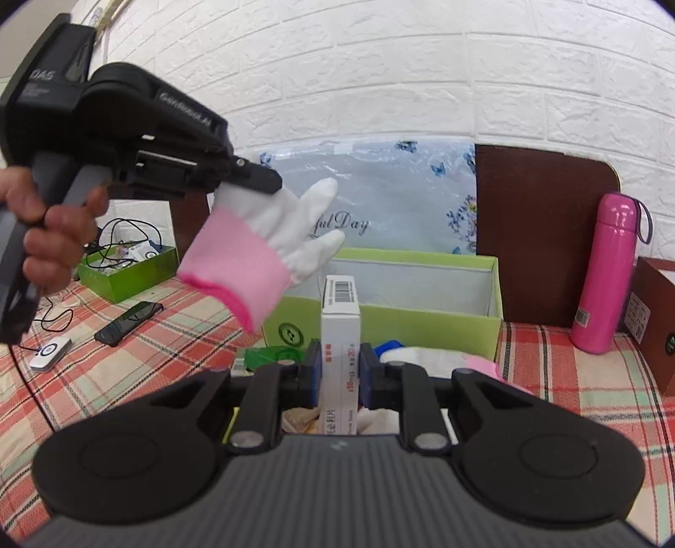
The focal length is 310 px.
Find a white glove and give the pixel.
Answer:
[291,235]

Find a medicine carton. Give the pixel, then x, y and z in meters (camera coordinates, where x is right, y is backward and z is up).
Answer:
(341, 332), at (0.001, -0.124, -0.023)

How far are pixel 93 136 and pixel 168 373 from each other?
329 millimetres

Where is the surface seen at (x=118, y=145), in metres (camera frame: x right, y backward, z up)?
(-0.122, -0.130, 0.071)

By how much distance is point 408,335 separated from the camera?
11.71 inches

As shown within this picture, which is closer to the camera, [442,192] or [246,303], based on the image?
[246,303]

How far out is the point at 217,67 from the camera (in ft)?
1.598

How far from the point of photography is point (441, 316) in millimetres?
275

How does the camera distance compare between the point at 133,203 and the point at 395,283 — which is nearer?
the point at 395,283

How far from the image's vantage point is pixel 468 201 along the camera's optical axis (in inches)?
15.05

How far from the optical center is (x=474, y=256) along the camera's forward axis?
0.401 metres

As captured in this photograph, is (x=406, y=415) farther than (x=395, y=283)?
No

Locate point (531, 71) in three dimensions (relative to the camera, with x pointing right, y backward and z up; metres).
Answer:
(0.256, -0.292, 0.272)

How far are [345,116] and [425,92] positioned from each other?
5.01 inches

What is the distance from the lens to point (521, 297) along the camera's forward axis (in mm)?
389

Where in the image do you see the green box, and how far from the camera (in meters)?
(422, 324), 0.287 meters

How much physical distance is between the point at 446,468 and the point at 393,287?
1.356 ft

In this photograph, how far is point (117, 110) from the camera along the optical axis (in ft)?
0.345

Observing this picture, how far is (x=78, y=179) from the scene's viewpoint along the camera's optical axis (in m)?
0.119

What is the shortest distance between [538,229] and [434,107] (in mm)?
217
